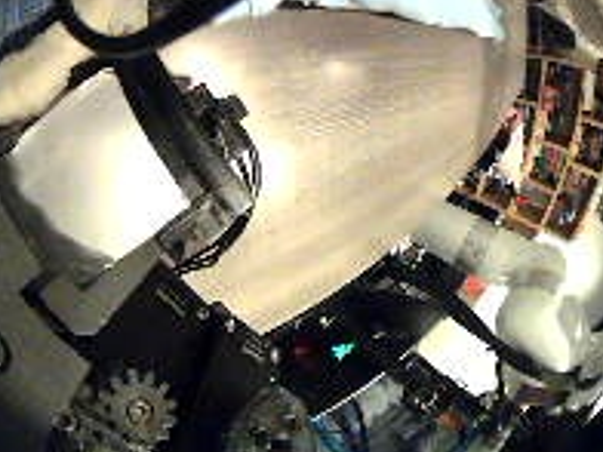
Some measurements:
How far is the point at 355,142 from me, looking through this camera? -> It's 13.6 cm away.
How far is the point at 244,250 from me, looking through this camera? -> It's 13.4 cm away.
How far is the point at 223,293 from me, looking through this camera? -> It's 14.6 cm away.
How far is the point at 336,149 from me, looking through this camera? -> It's 13.0 cm away.
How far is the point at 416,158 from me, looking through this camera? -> It's 19.1 cm away.
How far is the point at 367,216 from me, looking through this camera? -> It's 18.9 cm away.
